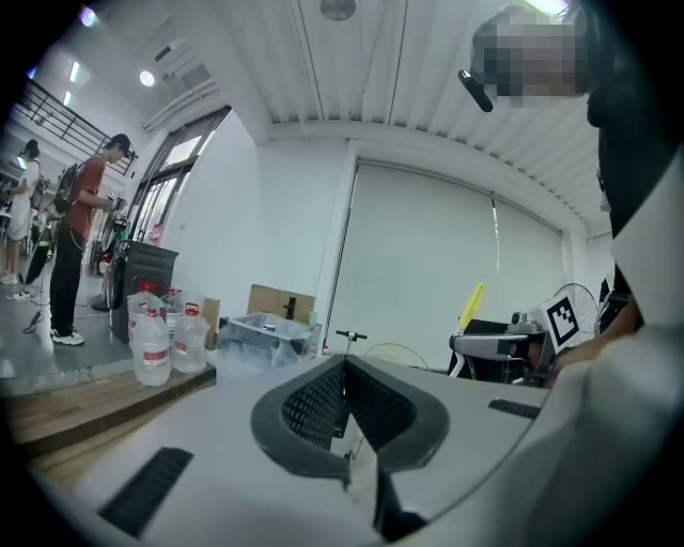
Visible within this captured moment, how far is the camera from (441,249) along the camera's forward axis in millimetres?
1470

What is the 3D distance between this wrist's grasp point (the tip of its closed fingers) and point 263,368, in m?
0.868

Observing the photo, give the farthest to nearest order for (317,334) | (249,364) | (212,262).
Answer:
1. (212,262)
2. (317,334)
3. (249,364)

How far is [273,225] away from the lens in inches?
55.75

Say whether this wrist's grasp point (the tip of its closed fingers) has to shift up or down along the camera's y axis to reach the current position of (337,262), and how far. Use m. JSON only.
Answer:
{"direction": "up", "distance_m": 0.162}

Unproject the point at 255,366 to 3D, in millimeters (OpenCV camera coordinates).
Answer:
(-455, 497, 736)

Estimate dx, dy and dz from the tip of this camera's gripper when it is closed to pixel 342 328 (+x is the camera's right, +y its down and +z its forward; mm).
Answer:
(5, 450, 1340)

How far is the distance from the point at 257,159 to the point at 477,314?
298.5 centimetres

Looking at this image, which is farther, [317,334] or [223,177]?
[223,177]

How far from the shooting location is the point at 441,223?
1.497 m

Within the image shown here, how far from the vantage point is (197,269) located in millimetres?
1431

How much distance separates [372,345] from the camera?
1.416 meters

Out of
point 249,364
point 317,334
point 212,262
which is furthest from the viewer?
point 212,262

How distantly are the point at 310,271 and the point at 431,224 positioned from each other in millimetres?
1293

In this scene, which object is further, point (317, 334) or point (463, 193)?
point (463, 193)

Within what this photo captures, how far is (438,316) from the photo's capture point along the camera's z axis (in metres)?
1.405

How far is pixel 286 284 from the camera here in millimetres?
1349

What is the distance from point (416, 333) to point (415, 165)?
71.73 inches

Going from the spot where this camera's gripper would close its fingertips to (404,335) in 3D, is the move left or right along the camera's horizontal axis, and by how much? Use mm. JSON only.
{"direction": "right", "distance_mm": 587}

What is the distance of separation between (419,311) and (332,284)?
0.855 metres

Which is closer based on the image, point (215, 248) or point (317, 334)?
point (317, 334)

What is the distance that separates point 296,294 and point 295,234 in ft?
1.747

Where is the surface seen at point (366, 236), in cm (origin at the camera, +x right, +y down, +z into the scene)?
(24.0, -36.4, 152.7)

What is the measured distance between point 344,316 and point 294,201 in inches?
46.83

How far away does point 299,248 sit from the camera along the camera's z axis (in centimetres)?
137.6

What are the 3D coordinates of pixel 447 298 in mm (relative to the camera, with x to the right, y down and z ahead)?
(1045, 241, 1418)

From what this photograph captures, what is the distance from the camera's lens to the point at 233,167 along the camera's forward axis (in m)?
1.547
